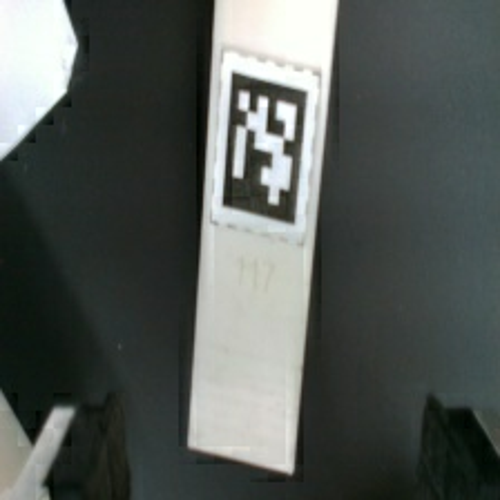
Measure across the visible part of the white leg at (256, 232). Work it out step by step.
Real size ≈ 3.0 cm
Endpoints: (202, 228), (314, 237)
Apparent size = √((314 − 202)² + (237 − 228)²) = 112 px
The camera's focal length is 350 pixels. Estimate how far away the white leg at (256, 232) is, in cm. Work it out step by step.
Distance = focal length × real size ÷ apparent size = 350 × 3.0 ÷ 112 = 9.4 cm
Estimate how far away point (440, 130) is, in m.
0.12
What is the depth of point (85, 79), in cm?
12.1
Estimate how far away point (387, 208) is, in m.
0.12
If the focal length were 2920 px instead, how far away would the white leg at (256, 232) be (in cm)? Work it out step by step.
Distance = focal length × real size ÷ apparent size = 2920 × 3.0 ÷ 112 = 78.2 cm
